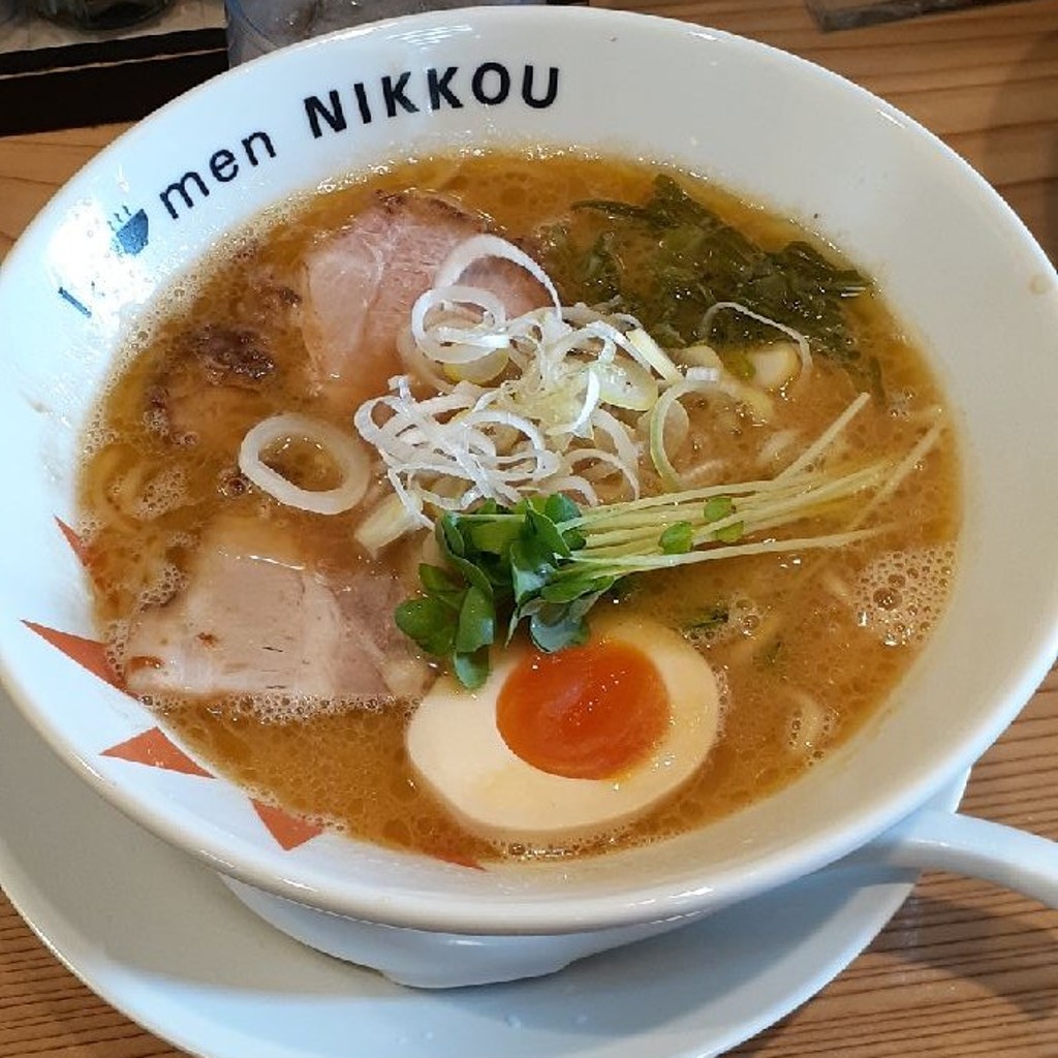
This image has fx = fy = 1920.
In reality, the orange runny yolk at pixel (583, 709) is three centimetres wide.
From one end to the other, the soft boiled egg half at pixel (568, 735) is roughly five centimetres.
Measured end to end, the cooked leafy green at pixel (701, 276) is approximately seven centimetres.
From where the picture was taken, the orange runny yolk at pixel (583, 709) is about thirty-three centimetres away.
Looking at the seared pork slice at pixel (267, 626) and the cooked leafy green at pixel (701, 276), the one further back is the cooked leafy green.
